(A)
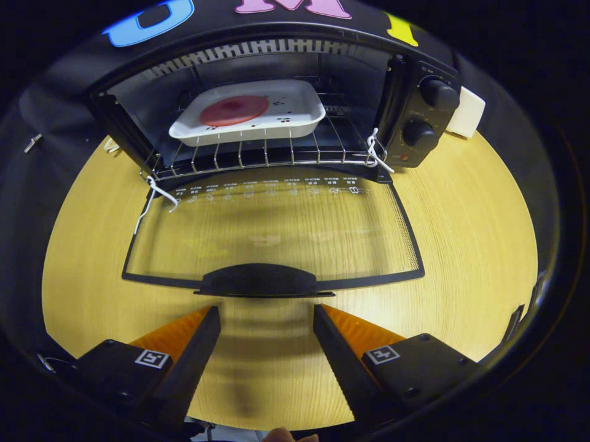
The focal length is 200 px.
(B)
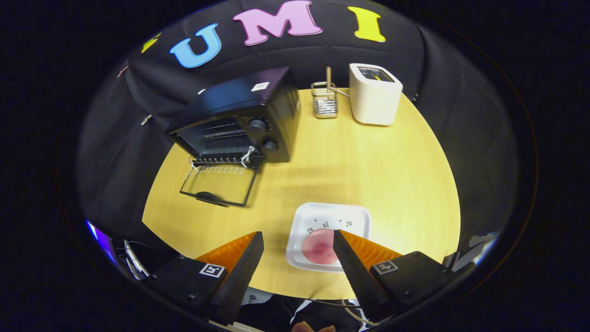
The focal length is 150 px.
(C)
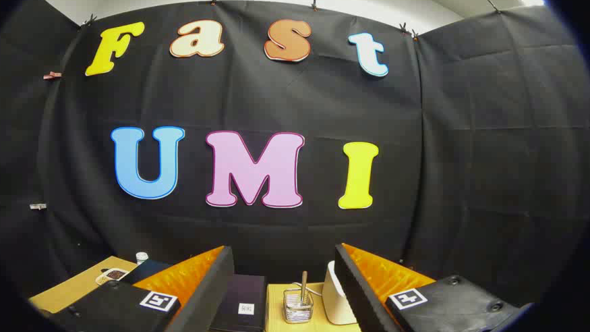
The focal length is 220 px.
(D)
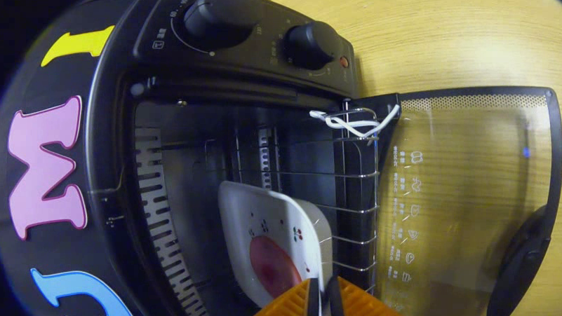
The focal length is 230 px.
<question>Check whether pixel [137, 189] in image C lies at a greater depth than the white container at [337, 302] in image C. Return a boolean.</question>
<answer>true</answer>
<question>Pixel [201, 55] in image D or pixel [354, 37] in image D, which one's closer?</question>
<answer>pixel [201, 55] in image D</answer>
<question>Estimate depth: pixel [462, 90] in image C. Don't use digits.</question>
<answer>eighty centimetres</answer>
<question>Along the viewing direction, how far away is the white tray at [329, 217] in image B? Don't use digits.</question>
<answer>twenty-nine centimetres</answer>
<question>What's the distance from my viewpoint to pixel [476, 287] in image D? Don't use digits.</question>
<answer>eleven centimetres</answer>
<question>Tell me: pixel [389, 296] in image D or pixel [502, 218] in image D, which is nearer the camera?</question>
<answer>pixel [502, 218] in image D</answer>
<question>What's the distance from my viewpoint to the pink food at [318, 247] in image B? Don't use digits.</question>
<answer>twenty-five centimetres</answer>
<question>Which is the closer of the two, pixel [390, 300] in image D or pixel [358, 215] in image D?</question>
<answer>pixel [358, 215] in image D</answer>
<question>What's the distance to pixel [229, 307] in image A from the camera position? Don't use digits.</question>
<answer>seventeen centimetres</answer>
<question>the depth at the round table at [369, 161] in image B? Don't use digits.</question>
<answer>thirty-four centimetres</answer>
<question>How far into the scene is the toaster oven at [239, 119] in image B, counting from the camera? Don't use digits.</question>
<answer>twenty-five centimetres</answer>
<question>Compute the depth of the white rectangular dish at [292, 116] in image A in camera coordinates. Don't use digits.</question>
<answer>eighteen centimetres</answer>
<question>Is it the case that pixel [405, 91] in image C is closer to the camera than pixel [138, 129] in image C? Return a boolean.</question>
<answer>false</answer>
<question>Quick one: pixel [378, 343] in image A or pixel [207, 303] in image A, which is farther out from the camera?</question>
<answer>pixel [207, 303] in image A</answer>
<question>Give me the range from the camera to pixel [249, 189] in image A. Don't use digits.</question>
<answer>twenty-three centimetres</answer>
